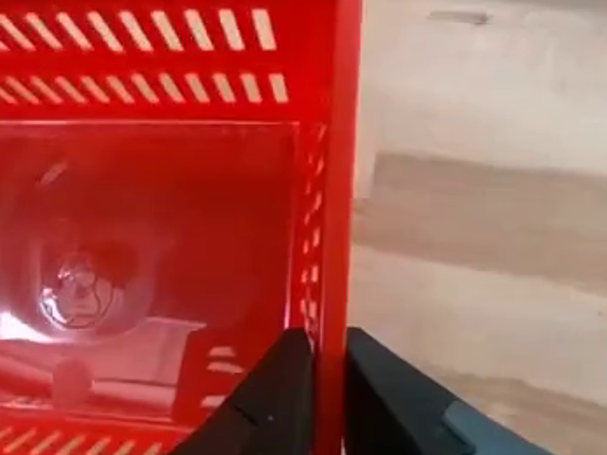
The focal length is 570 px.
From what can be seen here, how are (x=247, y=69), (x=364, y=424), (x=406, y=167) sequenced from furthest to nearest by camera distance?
1. (x=406, y=167)
2. (x=247, y=69)
3. (x=364, y=424)

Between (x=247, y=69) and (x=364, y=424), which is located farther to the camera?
(x=247, y=69)

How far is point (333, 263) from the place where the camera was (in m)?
0.10

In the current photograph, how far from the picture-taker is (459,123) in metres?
0.16

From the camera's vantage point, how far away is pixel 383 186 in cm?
15.6

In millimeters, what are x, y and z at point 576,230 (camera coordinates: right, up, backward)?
(70, -1, -150)

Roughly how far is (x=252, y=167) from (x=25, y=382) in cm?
9.1

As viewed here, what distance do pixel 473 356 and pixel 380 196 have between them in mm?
48

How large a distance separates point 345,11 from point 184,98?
0.06 metres

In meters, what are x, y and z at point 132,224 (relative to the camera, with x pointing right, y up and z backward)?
(-0.049, 0.001, -0.160)

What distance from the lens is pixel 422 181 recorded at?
15.5 cm

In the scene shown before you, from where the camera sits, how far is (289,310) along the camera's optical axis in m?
0.15

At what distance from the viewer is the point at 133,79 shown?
0.468 feet

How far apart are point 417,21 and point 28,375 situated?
0.487 feet

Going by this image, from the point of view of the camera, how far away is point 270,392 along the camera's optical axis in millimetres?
75

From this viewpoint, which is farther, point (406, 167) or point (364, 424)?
point (406, 167)

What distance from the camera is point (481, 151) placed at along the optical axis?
0.15 m

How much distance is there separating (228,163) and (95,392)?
0.07m

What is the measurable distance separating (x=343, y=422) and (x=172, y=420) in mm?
77

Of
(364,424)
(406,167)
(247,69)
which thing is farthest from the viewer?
(406,167)

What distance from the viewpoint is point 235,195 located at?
0.518ft

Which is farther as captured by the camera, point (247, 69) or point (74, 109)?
point (74, 109)

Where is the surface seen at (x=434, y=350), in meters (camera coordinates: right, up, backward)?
(0.034, -0.032, -0.149)
